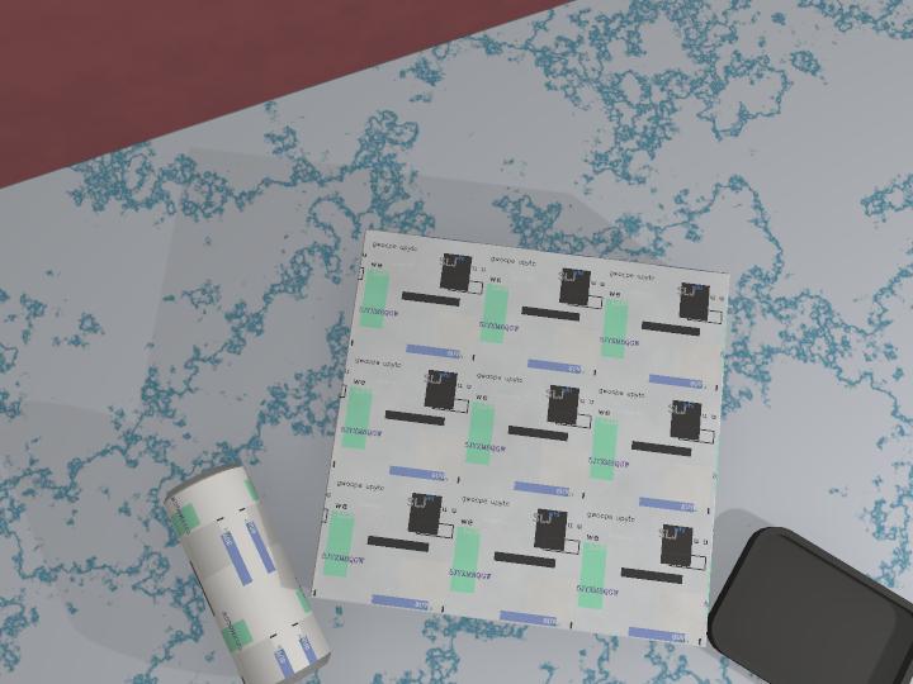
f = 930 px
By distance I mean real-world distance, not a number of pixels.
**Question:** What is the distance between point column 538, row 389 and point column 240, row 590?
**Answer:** 8 in

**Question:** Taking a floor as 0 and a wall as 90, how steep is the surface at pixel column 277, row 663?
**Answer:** 2 deg

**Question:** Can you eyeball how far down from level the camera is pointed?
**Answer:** 78 deg

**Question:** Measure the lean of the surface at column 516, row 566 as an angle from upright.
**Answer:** 90 deg

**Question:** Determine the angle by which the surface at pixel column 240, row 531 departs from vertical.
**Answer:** 62 deg

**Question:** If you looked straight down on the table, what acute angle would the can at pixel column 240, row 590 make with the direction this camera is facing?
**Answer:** 32 deg

